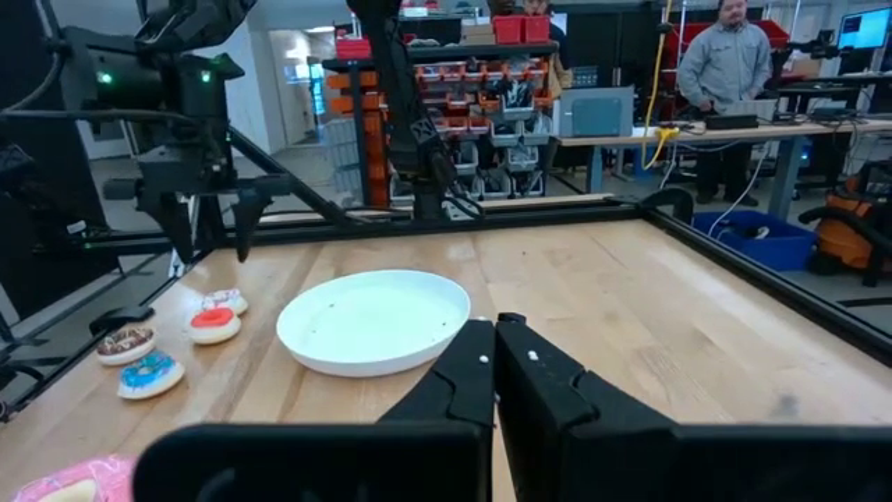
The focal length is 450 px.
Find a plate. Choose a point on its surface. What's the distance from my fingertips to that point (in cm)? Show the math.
Where the fingertips would meet: at (492, 329), depth ≈ 10.9 cm
Plate: at (377, 321), depth ≈ 47.9 cm
Forward = object depth - fingertip depth = 47.9 - 10.9 = 37.0 cm
Right of the fingertips ≈ -8.6 cm
Down from the fingertips ≈ 5.5 cm
Total distance = √(forward² + right² + down²) = √(37.0² + (-8.6)² + 5.5²) = 38.4 cm
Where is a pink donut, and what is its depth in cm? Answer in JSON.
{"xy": [106, 472], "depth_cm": 27.0}
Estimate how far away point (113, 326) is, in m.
0.502
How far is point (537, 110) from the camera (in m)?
2.299
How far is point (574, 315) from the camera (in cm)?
47.8
